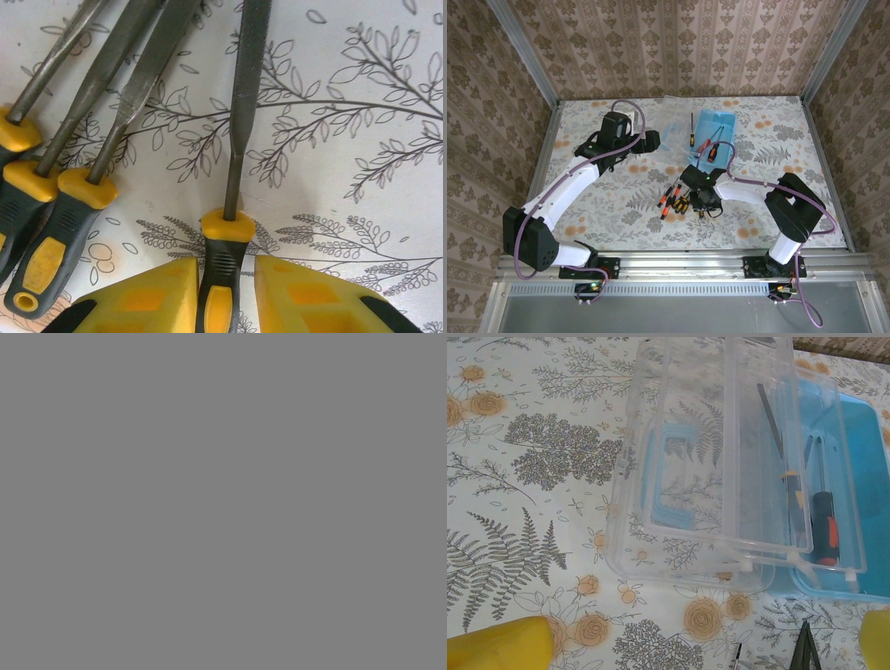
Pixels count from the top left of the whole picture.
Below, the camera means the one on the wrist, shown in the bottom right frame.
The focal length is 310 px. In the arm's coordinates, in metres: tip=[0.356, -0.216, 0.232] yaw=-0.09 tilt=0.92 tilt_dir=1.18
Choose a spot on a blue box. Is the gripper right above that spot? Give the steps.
Blue box: at (876, 484)
Going straight down, the gripper lands at: (621, 644)
Offset right in the picture ≈ 0.293 m
Offset up in the picture ≈ 0.185 m
Picture right, in the arm's axes = (cos(yaw), sin(yaw)) = (cos(-0.09), sin(-0.09)) = (0.996, -0.090)
Picture up, in the arm's axes = (-sin(yaw), cos(yaw)) = (0.090, 0.996)
Move = offset right × picture right + offset up × picture up = 0.293 × (0.996, -0.090) + 0.185 × (0.090, 0.996) = (0.308, 0.158) m
Target = tip + move = (0.356, -0.216) + (0.308, 0.158) = (0.664, -0.058) m
Length of the move = √(0.308² + 0.158²) = 0.346 m
Lined up (within 0.02 m)? 0.346 ≥ 0.02, so no
